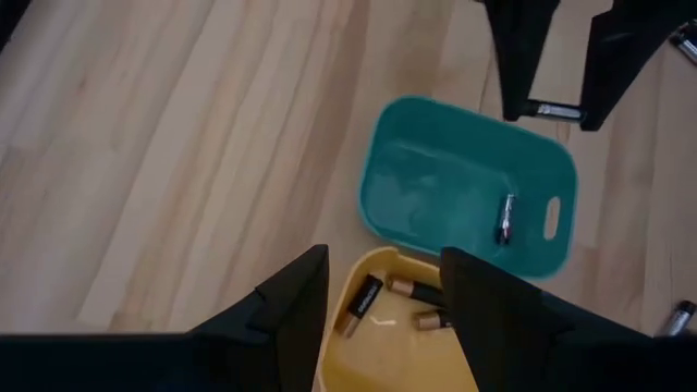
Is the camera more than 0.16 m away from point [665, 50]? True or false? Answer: True
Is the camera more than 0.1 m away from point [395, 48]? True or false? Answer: True
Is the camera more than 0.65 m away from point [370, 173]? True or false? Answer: False
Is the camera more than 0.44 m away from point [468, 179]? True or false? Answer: False
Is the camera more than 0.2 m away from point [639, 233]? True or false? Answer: True
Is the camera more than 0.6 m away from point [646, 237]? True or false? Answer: False
